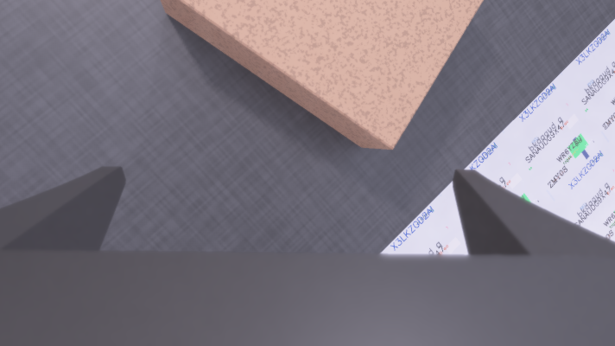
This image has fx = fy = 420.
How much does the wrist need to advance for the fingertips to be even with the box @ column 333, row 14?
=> 10.4 centimeters
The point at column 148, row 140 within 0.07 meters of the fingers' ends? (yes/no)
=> no
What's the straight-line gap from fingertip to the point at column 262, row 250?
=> 13.2 centimeters
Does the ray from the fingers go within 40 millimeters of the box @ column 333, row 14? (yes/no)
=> yes
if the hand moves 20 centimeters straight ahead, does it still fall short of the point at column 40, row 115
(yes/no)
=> no
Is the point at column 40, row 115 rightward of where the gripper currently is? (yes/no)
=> no
